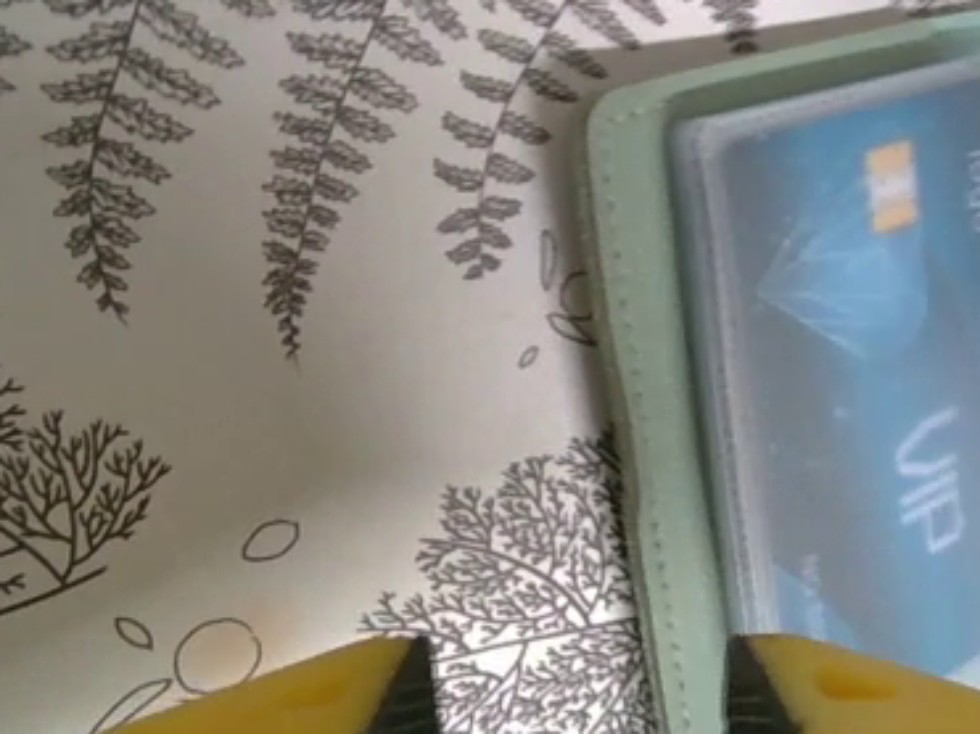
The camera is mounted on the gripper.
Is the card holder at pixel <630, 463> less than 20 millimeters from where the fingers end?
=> no
